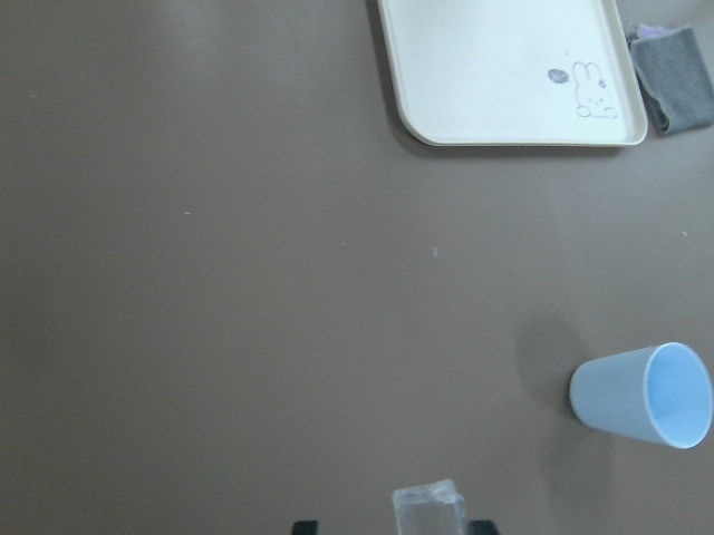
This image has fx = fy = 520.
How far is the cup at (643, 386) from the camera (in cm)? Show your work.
True size: about 7.3 cm
Opposite edges: (632, 437), (653, 347)
Size in pixels = sqrt((653 - 632)^2 + (437 - 347)^2) = 92 px
Depth = focal length * true size / size in pixels = 520 * 7.3 / 92 = 41.3 cm
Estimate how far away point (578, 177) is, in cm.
51.1
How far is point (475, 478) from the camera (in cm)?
39.5
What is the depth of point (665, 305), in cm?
52.7
